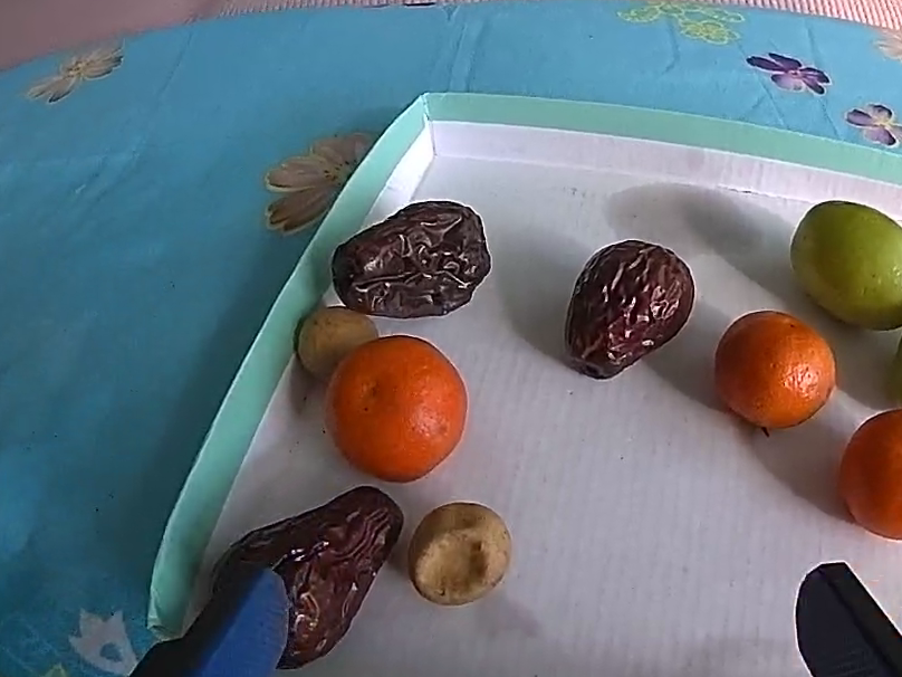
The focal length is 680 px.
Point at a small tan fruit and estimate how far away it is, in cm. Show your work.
Pixel: (337, 339)
Edges: (299, 361), (358, 313)
Size in pixels = √((358 − 299)² + (361 − 313)²) = 76 px
True size ≈ 2.3 cm
Depth = focal length × true size / size in pixels = 680 × 2.3 / 76 = 20.6 cm
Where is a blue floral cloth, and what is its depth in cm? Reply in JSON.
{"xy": [38, 239], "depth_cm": 27.4}
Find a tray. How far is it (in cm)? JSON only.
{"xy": [274, 342], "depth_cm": 19.5}
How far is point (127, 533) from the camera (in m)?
0.182
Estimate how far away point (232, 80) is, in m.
0.354
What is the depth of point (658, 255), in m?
0.204
